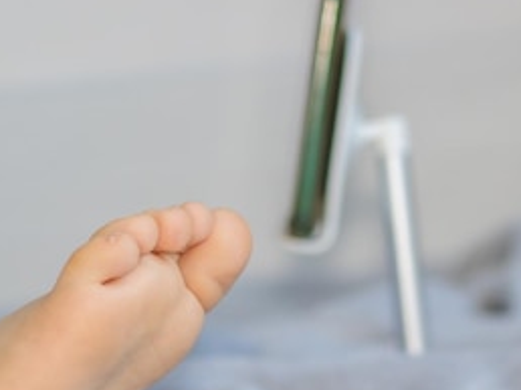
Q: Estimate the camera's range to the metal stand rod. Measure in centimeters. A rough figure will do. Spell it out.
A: one hundred three centimetres
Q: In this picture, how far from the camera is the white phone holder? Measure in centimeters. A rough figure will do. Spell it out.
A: one hundred three centimetres
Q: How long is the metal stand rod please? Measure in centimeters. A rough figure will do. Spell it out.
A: nine centimetres
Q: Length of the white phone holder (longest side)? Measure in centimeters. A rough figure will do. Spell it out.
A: thirteen centimetres
